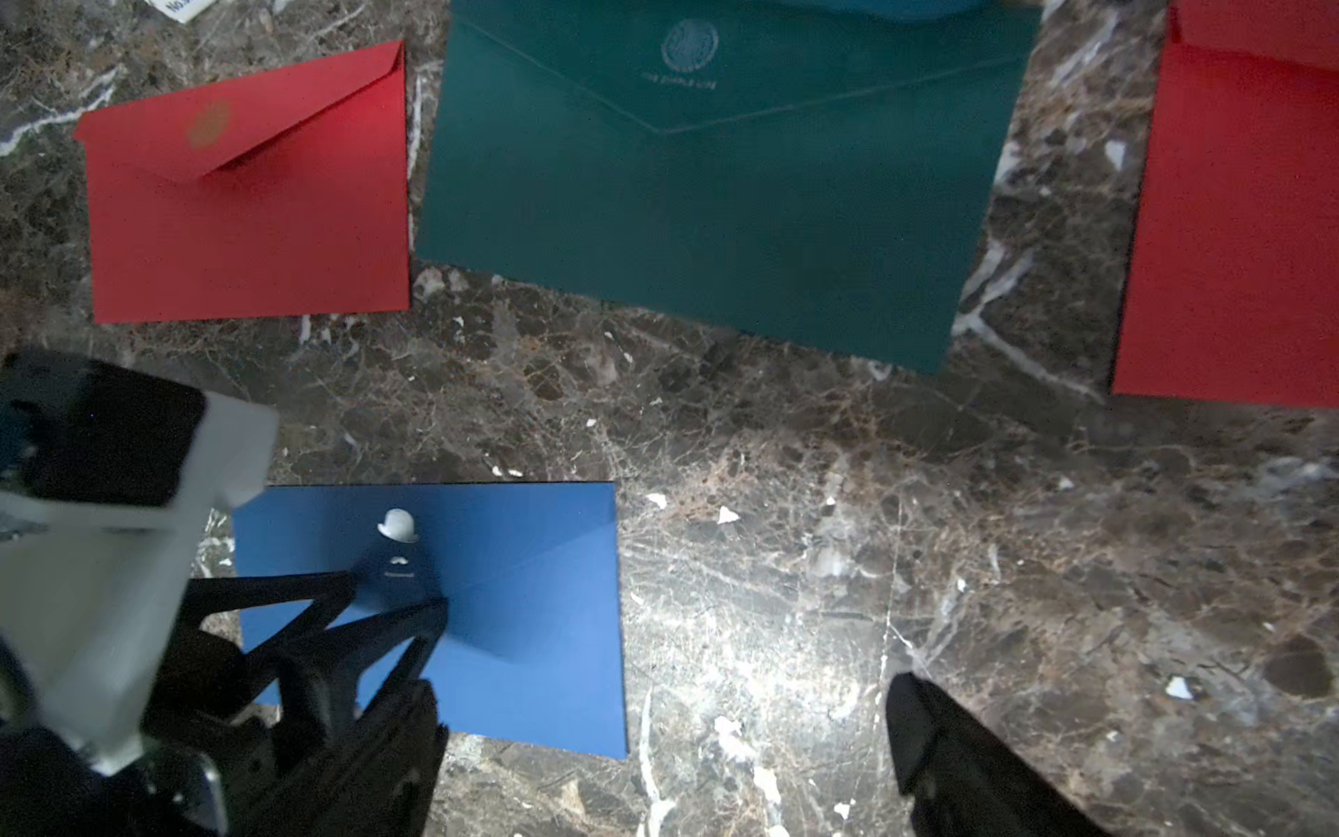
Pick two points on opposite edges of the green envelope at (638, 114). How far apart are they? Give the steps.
Real size ≈ 22.0 cm
Endpoints: (444, 72), (989, 191)
Size in the image = √((989 − 444)² + (191 − 72)²) = 558 px
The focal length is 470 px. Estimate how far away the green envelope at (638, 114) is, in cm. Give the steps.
Distance from the camera = focal length × real size / size in the image = 470 × 22.0 / 558 = 18.5 cm
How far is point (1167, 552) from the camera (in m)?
0.147
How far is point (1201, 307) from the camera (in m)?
0.141
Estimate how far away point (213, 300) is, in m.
0.247
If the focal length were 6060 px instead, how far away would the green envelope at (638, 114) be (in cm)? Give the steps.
Distance from the camera = focal length × real size / size in the image = 6060 × 22.0 / 558 = 238.9 cm
